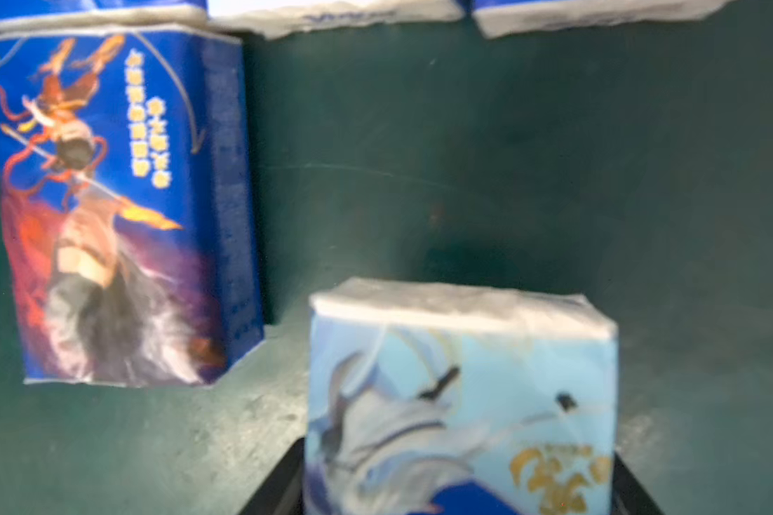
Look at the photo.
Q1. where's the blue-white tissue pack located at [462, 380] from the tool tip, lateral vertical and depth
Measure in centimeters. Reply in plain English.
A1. 0.5 cm right, 3.3 cm up and 0.9 cm back from the fingertips.

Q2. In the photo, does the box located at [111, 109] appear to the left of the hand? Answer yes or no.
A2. yes

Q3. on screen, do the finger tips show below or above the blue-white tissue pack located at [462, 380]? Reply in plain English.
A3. In the photo, the finger tips are below the blue-white tissue pack located at [462, 380].

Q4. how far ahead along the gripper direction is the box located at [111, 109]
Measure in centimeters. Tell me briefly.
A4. Still 3.6 cm.

